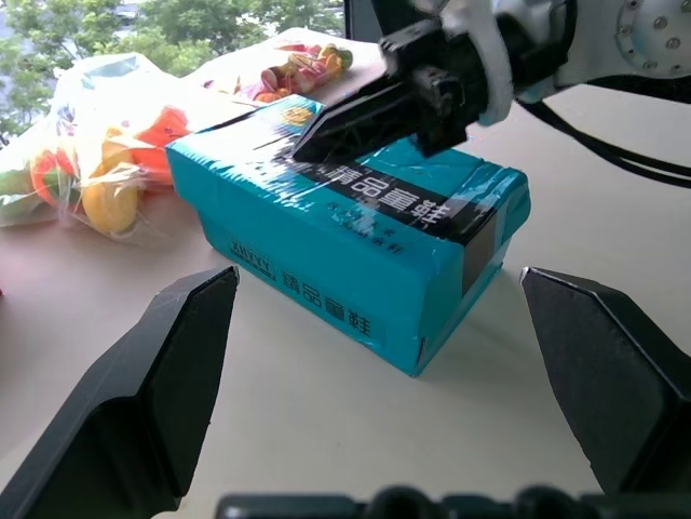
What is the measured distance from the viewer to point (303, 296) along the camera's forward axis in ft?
1.006

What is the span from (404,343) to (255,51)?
0.506 m

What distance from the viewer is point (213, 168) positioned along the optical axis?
29.0cm

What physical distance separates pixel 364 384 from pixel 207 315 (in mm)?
204

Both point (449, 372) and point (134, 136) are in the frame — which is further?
point (134, 136)

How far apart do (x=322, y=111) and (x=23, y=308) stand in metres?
0.300

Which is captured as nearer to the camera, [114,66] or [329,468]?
[329,468]

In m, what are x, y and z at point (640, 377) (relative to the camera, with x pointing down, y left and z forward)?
(0.018, -0.045, 0.064)

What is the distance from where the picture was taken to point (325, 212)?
0.821 feet

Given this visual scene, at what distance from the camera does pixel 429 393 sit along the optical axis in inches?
10.38

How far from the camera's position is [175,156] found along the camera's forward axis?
1.028 feet

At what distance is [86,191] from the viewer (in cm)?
36.6

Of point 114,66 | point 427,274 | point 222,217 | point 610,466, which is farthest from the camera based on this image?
point 114,66

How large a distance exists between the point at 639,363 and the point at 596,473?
0.078 feet

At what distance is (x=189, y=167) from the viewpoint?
30.8cm

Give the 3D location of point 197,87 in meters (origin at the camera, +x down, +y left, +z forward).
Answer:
(-0.211, 0.180, 0.513)

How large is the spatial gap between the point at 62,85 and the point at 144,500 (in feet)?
1.817

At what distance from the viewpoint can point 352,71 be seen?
0.621 meters

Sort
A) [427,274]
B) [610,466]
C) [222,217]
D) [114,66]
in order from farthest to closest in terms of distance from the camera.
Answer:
[114,66] → [222,217] → [427,274] → [610,466]

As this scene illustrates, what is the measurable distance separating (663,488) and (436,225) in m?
0.183

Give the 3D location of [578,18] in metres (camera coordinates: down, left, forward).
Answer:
(-0.119, -0.114, 0.206)

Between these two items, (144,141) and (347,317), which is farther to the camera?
(144,141)

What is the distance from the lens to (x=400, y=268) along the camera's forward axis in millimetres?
218
